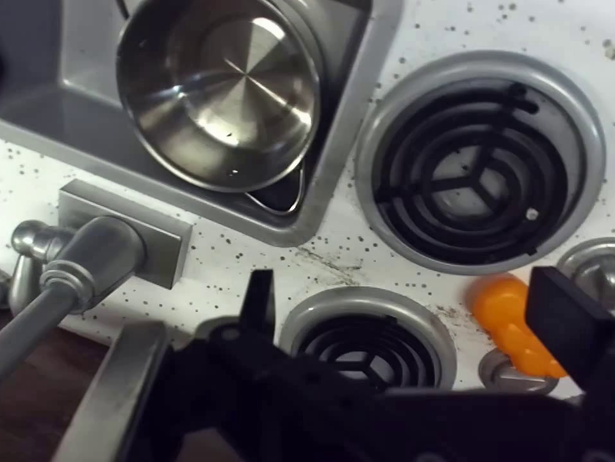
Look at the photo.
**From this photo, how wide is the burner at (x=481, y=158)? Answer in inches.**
approximately 5.2 inches

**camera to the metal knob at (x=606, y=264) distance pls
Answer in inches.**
approximately 10.8 inches

